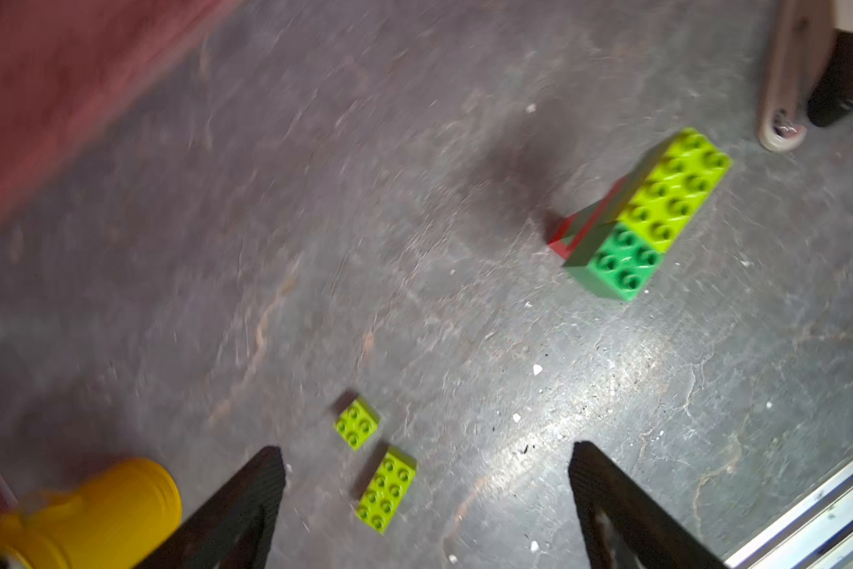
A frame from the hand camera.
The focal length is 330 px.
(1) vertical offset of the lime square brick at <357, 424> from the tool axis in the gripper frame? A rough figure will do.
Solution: 17 cm down
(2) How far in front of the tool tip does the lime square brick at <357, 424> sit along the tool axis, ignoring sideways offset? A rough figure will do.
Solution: 15 cm
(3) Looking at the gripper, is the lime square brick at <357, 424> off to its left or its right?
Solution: left
